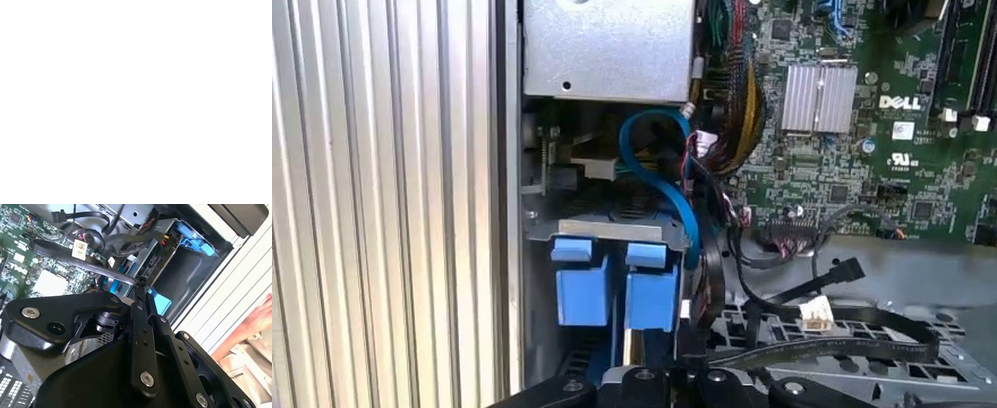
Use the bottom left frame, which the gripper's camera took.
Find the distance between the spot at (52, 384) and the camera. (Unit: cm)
5.4 centimeters

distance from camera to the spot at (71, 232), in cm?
26.9 centimeters

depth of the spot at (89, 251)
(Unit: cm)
28.6 centimeters

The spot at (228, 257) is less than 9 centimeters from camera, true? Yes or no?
No

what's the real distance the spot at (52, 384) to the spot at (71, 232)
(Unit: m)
0.270 meters

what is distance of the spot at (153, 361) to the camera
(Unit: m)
0.074 meters

